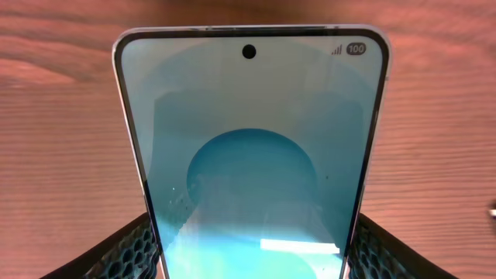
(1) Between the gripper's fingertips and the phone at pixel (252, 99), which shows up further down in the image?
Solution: the gripper's fingertips
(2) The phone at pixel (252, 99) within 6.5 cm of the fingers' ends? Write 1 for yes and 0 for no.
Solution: 1
